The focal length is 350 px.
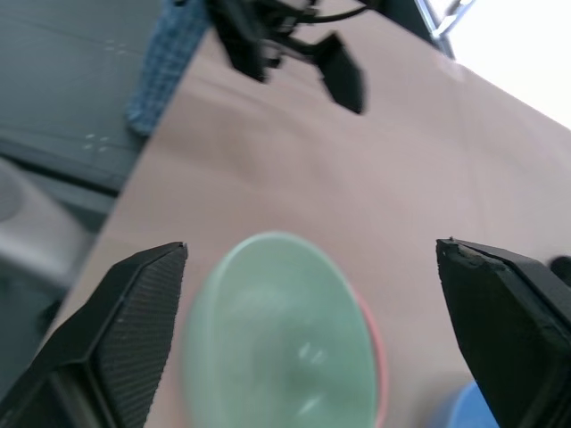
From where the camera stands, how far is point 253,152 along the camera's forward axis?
1.107 ft

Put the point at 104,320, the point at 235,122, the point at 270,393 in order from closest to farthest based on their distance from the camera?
the point at 104,320 < the point at 270,393 < the point at 235,122

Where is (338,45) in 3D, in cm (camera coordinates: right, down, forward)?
(4.4, -12.9, 26.9)

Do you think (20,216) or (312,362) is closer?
(312,362)

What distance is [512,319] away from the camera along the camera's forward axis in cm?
6.6

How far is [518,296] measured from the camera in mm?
66

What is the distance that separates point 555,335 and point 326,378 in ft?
0.715

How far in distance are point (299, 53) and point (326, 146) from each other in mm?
122

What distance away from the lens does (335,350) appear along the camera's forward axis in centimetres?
25.8

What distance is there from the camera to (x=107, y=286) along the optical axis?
0.070 metres

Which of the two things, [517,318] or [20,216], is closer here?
[517,318]

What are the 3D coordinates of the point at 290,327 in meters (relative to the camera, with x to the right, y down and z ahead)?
(0.007, 0.085, 0.264)

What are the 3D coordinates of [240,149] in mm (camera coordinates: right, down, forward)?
(-38, -61, 332)

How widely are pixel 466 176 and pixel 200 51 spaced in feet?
1.283

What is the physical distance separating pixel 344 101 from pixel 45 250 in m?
0.362

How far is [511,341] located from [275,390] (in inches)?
8.13

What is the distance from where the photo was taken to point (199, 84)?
349mm

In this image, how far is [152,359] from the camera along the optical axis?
75 mm

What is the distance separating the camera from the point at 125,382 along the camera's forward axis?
0.064 meters

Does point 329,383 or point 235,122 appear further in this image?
point 235,122

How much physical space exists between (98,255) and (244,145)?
0.162 meters

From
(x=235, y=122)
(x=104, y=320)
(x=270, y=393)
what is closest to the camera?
(x=104, y=320)

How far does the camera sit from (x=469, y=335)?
81mm
